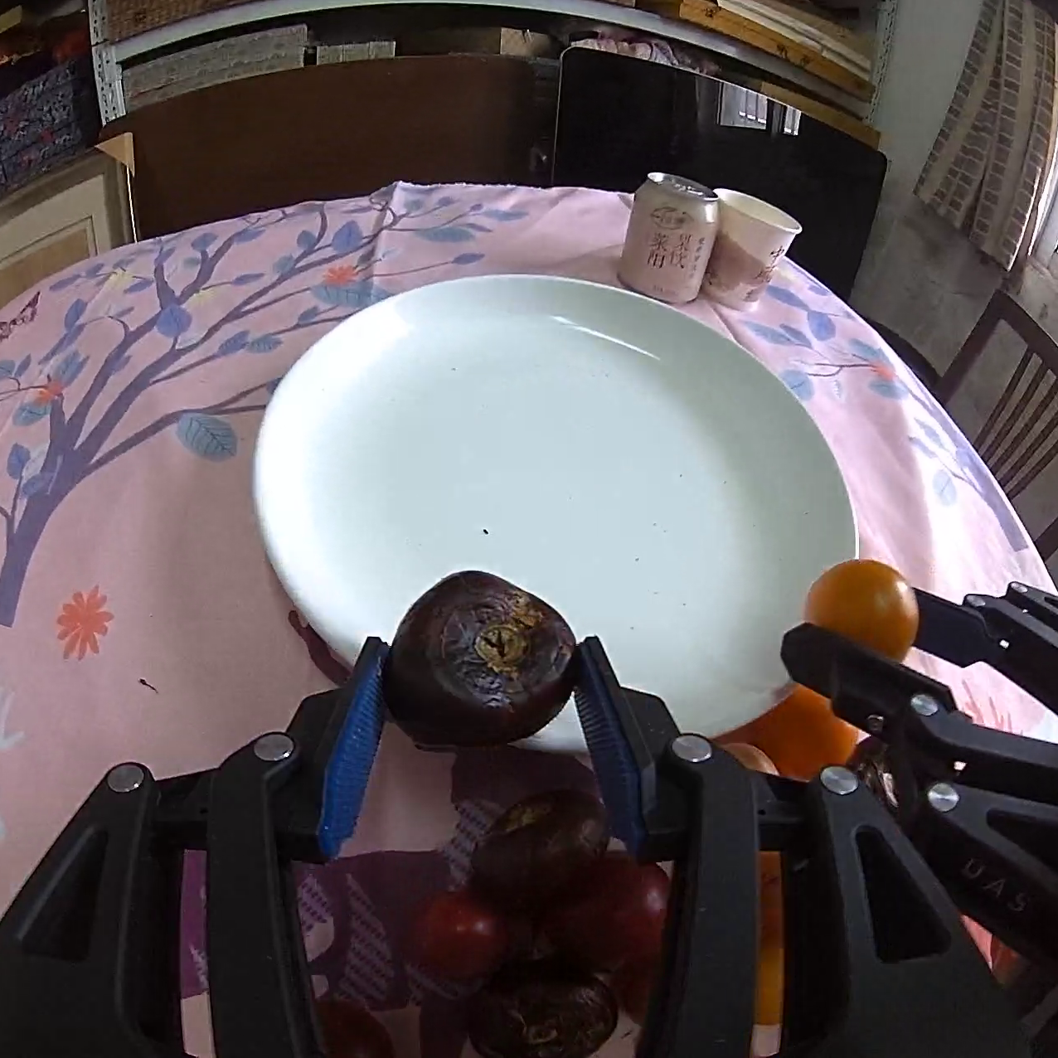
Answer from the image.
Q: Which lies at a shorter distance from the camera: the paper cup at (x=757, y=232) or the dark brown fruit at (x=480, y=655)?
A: Should be the dark brown fruit.
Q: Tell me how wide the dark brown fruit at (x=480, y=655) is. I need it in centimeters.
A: Close to 4.2 centimeters.
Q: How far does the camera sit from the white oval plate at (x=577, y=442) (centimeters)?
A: 23.2 centimeters or so.
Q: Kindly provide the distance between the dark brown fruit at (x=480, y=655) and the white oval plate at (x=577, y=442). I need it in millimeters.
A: Close to 147 millimeters.
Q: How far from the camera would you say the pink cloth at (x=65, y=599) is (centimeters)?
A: Roughly 16.9 centimeters from the viewpoint.
